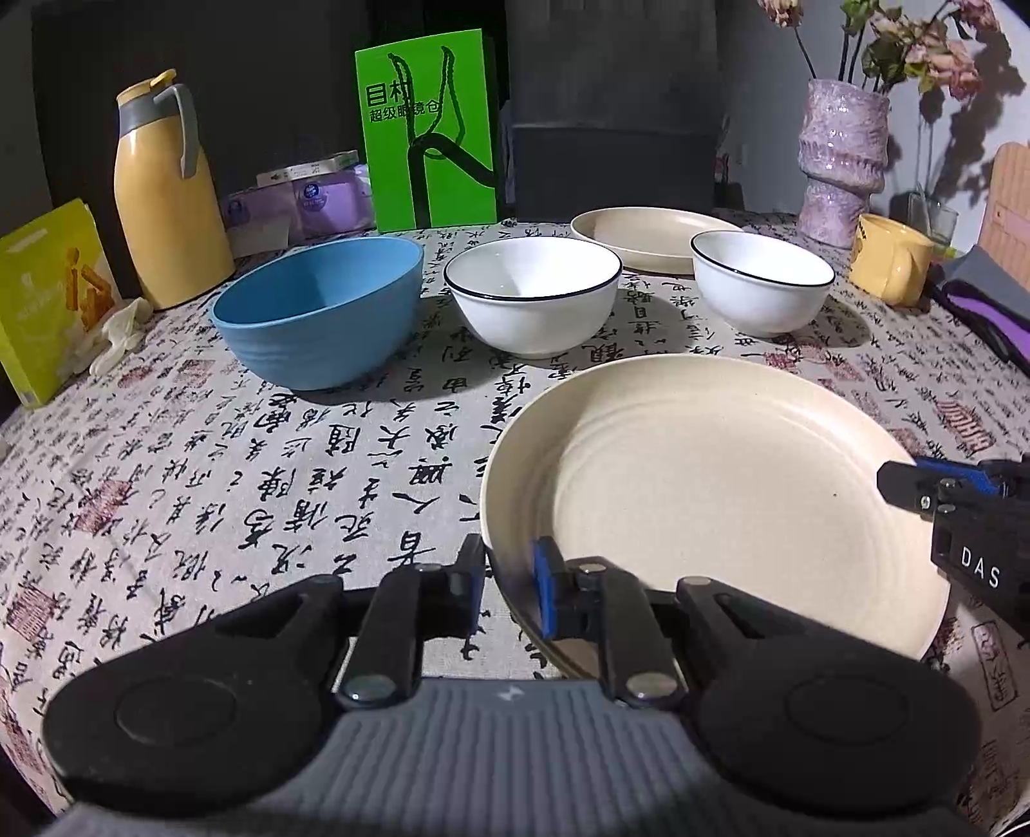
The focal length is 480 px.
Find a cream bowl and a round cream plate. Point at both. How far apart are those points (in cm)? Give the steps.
Cream bowl: pixel (527, 277), depth ≈ 35.1 cm
Round cream plate: pixel (670, 466), depth ≈ 21.3 cm
Difference across the image ≈ 14.5 cm
Depth difference = 35.1 - 21.3 = 13.8 cm
Straight-line distance = sqrt(difference across the image^2 + depth difference^2) = sqrt(14.5^2 + 13.8^2) = 20.0 cm
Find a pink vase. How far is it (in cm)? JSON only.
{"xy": [842, 155], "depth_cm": 44.8}
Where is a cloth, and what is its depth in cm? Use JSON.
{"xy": [173, 489], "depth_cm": 23.9}
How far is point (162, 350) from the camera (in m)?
0.40
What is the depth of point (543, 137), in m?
0.52
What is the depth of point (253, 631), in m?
0.07
